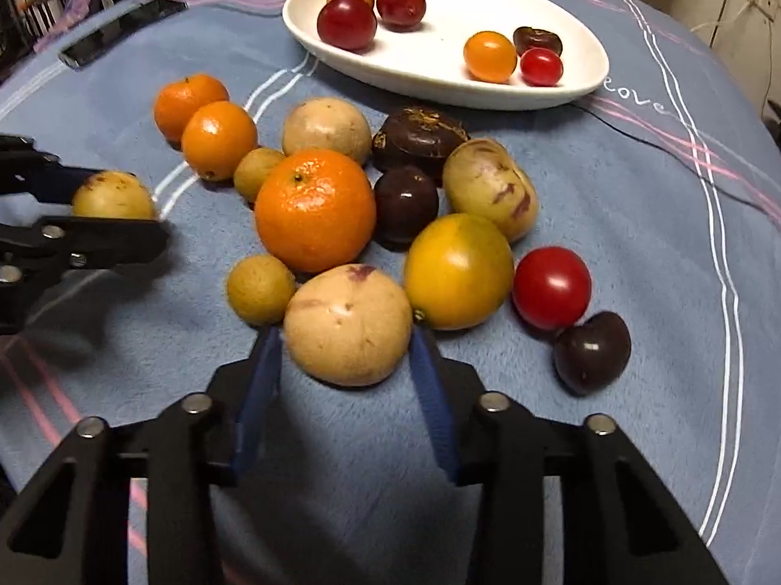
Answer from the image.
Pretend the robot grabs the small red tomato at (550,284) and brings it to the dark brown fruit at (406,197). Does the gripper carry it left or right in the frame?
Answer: left
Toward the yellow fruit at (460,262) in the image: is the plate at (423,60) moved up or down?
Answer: down
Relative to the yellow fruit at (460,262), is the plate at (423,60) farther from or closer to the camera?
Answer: farther
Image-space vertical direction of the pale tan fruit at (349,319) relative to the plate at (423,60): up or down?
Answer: down
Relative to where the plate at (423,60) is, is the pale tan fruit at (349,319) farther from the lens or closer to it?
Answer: closer
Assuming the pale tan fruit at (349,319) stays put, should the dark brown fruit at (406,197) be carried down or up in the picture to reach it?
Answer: down
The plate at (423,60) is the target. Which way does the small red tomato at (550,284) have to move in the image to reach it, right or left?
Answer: left
